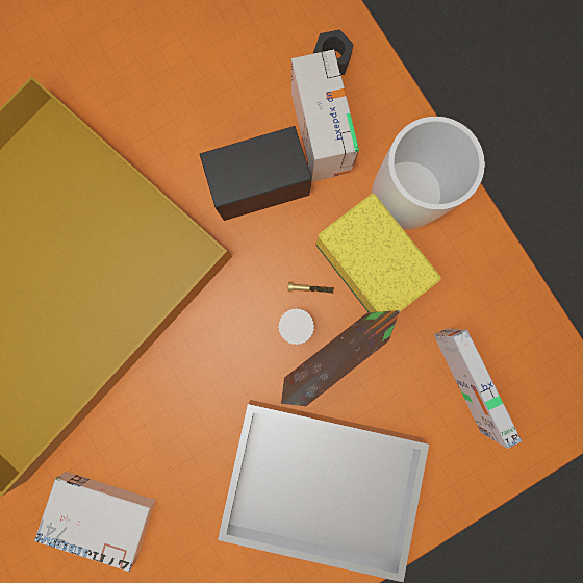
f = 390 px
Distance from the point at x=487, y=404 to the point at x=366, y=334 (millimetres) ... 132 mm
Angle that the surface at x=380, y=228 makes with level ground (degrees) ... 0 deg
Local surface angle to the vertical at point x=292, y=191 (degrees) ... 0 deg
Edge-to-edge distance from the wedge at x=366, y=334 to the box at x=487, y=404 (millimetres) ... 40 mm
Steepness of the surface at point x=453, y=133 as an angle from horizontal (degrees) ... 90 deg
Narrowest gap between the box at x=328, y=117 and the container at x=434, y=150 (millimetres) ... 21 mm
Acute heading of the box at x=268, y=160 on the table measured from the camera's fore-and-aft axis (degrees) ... 73 deg
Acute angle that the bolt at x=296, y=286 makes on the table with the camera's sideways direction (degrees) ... 5 deg
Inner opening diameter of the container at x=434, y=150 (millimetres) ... 63 mm
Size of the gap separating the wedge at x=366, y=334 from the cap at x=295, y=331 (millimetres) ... 15 mm
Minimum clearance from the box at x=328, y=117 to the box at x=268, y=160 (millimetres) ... 6 mm
